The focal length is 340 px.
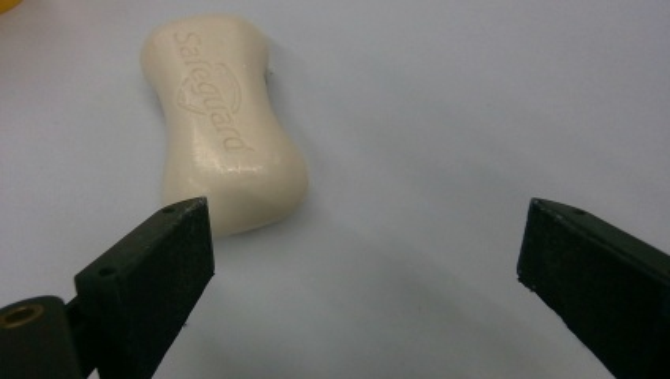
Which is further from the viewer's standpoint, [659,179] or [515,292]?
[659,179]

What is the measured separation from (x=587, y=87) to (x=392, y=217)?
0.457 ft

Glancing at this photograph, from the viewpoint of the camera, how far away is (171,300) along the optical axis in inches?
2.81

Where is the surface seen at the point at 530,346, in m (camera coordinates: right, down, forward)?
(0.077, 0.062, 0.134)

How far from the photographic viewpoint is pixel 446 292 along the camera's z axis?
13.8cm

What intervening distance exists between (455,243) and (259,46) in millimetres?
116

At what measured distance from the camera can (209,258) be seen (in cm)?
8.6

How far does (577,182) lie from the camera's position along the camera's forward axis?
16.4 cm

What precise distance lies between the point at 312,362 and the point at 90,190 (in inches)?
4.32

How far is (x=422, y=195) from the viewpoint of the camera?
153mm

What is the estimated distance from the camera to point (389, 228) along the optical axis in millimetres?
145

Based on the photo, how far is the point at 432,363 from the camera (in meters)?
0.127

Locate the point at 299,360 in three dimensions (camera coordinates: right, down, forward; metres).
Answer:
(-0.013, 0.062, 0.123)

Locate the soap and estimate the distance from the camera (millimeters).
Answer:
(220, 125), 119 millimeters

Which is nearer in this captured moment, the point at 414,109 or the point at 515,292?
the point at 515,292

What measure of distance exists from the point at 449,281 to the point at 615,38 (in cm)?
18.9

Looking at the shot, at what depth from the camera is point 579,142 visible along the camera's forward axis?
17.3 centimetres

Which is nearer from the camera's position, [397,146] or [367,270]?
[367,270]
